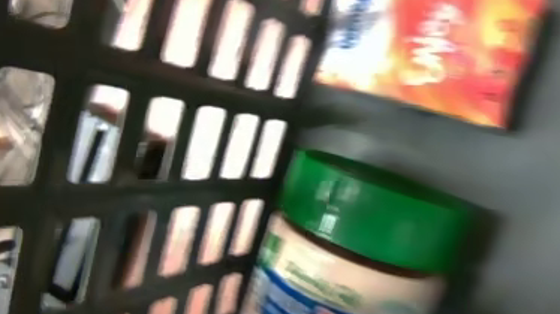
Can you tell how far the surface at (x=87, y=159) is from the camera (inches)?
~10.8 inches

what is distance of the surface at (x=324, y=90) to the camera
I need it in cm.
~22.9 centimetres

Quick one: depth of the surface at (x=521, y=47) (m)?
~0.188 metres

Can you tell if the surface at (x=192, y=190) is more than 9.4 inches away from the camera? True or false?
false

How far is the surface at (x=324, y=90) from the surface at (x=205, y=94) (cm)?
~7.0 centimetres

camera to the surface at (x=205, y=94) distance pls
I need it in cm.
~17.8 centimetres

